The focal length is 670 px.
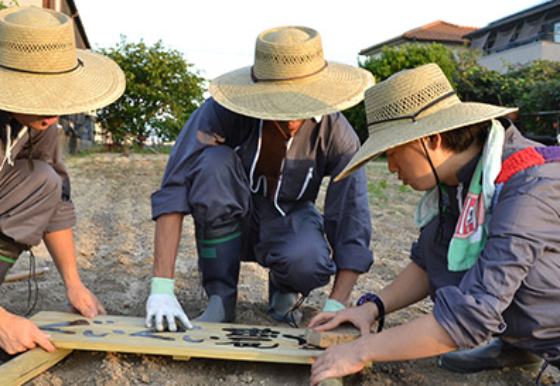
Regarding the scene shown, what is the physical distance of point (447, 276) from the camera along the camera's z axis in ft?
7.93

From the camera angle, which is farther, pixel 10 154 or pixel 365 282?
pixel 365 282

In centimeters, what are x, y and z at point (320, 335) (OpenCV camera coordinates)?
(14, 50, 235)

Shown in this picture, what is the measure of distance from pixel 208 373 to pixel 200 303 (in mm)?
1029

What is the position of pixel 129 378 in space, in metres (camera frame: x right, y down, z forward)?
(-0.52, 0.64, 2.30)

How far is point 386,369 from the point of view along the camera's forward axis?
249cm

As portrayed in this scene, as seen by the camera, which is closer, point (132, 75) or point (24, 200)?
point (24, 200)

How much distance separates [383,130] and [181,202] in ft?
3.18

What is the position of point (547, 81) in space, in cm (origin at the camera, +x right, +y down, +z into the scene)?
(570, -237, 1452)

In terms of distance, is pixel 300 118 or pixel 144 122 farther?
pixel 144 122

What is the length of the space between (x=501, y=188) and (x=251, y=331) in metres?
1.13

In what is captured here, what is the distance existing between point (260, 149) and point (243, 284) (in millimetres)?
1150

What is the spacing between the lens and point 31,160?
2.86 meters

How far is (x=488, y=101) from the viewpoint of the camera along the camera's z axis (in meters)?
17.4

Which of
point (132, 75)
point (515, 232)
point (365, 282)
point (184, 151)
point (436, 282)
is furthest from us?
point (132, 75)

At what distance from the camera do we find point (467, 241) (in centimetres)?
213

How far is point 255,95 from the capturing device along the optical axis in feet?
8.93

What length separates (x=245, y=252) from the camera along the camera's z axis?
325cm

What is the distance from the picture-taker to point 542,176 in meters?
2.00

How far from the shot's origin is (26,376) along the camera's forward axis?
2219 millimetres

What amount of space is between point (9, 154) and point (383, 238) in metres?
3.49

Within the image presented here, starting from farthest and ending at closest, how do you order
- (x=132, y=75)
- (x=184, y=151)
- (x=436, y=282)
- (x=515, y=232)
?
(x=132, y=75) > (x=184, y=151) > (x=436, y=282) > (x=515, y=232)

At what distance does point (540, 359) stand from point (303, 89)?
141 centimetres
